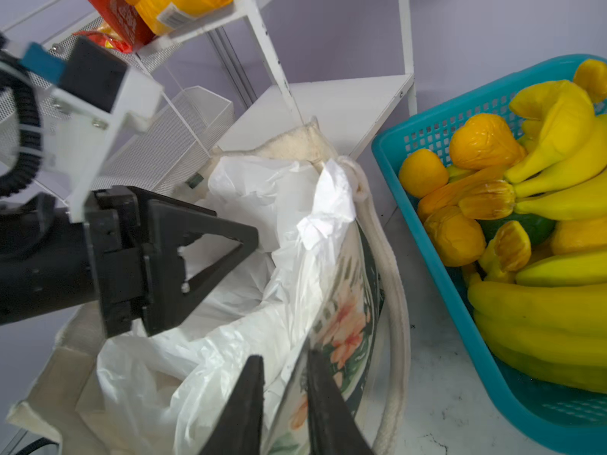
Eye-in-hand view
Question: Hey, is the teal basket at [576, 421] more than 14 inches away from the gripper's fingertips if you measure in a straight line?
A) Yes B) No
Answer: B)

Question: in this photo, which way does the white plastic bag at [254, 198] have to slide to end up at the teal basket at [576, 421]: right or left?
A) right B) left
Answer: A)

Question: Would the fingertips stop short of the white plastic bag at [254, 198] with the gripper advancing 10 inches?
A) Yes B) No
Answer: B)

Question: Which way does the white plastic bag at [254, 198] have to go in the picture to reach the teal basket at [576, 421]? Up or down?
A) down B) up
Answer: A)

